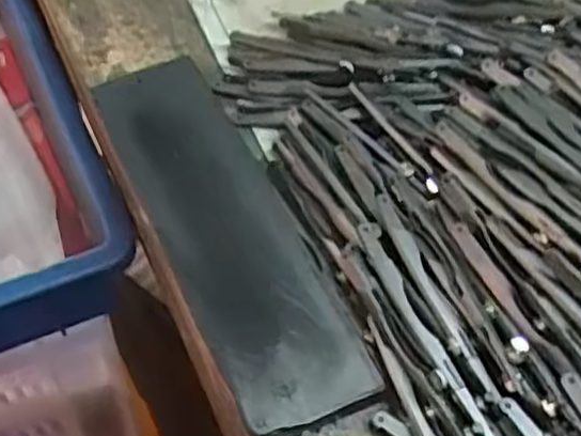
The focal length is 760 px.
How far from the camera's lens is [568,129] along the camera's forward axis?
351mm

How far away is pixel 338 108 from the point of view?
0.399 meters

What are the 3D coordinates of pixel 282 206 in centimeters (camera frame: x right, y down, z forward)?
(-0.5, -0.5, 36.6)

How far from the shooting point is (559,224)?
1.025ft

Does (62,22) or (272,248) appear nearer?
(272,248)

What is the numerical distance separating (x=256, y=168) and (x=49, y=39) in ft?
0.613

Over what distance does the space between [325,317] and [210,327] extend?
0.161ft

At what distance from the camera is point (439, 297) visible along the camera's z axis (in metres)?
0.319

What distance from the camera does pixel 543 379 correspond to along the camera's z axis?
294 millimetres

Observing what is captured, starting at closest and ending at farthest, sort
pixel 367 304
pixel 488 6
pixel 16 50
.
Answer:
pixel 367 304, pixel 488 6, pixel 16 50

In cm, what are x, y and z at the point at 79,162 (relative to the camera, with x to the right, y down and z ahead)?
(-12.7, -3.3, 44.6)

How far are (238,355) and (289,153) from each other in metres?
0.112

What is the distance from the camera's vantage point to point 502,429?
294mm

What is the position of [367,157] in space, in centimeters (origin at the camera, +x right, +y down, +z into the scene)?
(3.4, -2.7, 36.0)

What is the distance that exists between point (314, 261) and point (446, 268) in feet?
0.191

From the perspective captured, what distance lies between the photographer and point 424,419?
30.1cm

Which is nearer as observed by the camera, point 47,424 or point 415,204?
point 415,204

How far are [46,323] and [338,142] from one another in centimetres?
19.3

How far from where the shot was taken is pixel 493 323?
11.97 inches

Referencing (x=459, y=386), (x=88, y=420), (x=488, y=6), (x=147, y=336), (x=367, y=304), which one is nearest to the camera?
(x=459, y=386)

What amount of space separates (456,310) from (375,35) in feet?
0.546

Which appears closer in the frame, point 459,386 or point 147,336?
point 459,386

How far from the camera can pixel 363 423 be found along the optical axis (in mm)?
308
